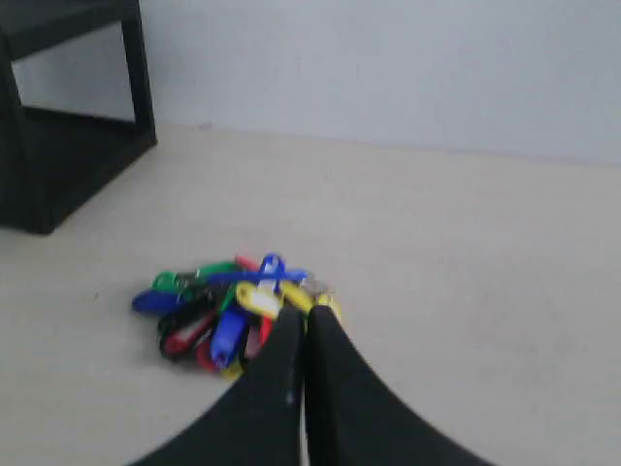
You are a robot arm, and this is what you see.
camera range to pixel (430,202): 21.5 inches
pixel (258,267) vs pixel (519,73) farther: pixel (519,73)
Distance (pixel (401,37), pixel (258,267)): 13.8 inches
straight-line distance pixel (430,202) to pixel (519,73): 8.1 inches
more distant: pixel (231,419) or pixel (210,142): pixel (210,142)
